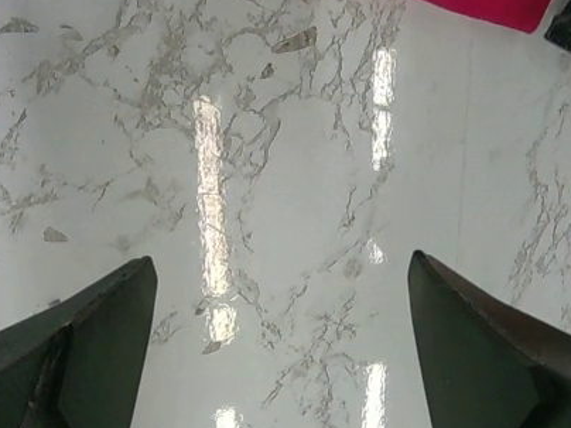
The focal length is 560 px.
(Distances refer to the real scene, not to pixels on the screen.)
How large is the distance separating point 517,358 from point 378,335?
27.9 centimetres

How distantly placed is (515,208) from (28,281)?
299mm

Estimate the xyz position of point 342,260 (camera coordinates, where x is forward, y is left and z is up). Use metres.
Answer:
(0.324, -0.033, -0.027)

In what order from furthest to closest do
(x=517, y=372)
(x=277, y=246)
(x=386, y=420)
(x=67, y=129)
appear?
1. (x=386, y=420)
2. (x=277, y=246)
3. (x=67, y=129)
4. (x=517, y=372)

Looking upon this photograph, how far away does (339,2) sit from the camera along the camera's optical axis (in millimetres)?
278

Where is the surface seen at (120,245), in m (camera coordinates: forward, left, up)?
(0.267, 0.079, -0.015)

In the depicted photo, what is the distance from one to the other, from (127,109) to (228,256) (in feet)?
0.300

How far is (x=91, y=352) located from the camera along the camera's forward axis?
101 mm

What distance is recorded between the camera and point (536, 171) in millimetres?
371

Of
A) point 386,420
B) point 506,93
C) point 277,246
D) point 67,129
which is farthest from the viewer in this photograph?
point 386,420

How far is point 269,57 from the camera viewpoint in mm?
271

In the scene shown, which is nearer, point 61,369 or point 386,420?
point 61,369

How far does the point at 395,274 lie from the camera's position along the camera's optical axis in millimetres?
344

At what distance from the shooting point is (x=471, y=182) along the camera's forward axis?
0.350 metres

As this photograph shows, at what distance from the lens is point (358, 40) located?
289 mm

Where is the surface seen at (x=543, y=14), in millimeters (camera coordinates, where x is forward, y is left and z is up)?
(314, -149, 115)

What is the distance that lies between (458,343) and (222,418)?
0.799 ft

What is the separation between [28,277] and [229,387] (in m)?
0.127

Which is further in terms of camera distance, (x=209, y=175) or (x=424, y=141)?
(x=424, y=141)

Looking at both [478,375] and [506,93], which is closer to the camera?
[478,375]

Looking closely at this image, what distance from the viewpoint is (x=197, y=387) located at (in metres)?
0.308

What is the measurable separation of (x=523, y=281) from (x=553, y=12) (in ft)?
0.604

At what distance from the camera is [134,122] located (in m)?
0.253
